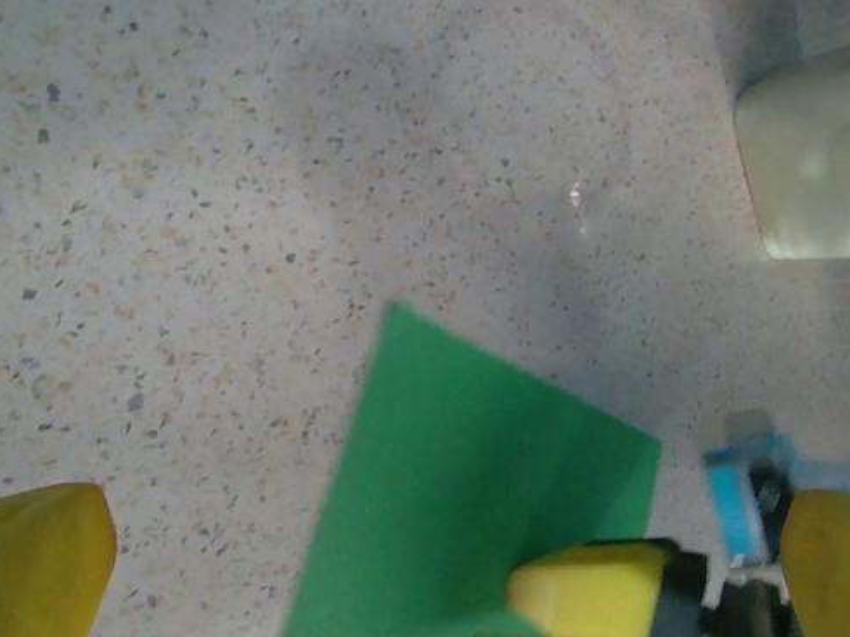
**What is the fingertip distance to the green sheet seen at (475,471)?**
Close to 0.177 m.

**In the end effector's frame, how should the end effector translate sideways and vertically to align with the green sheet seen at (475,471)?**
It's 0.012 m to the right and 0.115 m down in the gripper's frame.

